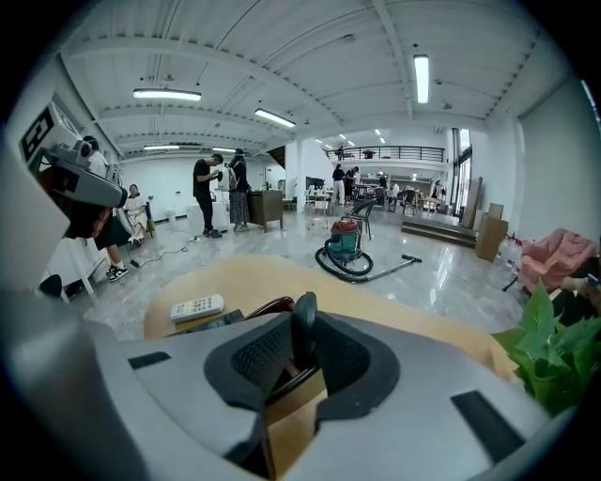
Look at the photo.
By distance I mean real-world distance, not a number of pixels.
Going straight from pixel [191, 243] to pixel [252, 240] covers 1.08 metres.
Along the camera's viewing axis, pixel [254, 278] is 0.43 metres out.
From where the picture was taken, pixel [396, 252] is about 1.75 metres away.
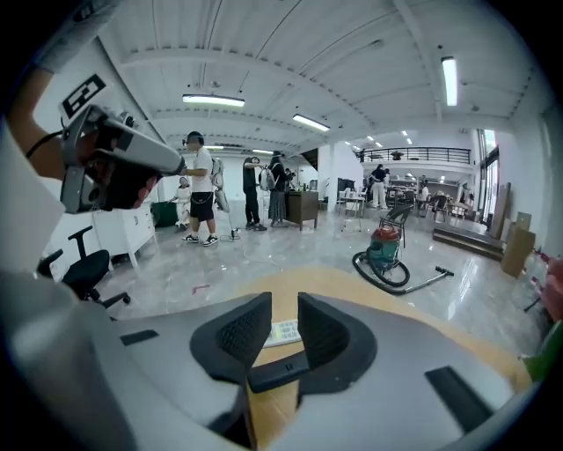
Going straight from pixel [256, 224] to the white remote control at [284, 332] covers 2.55 metres.
Along the camera's viewing axis, the white remote control at [284, 332] is 0.25 metres out.
From where the picture was taken, pixel [215, 114] is about 2.53 metres away.
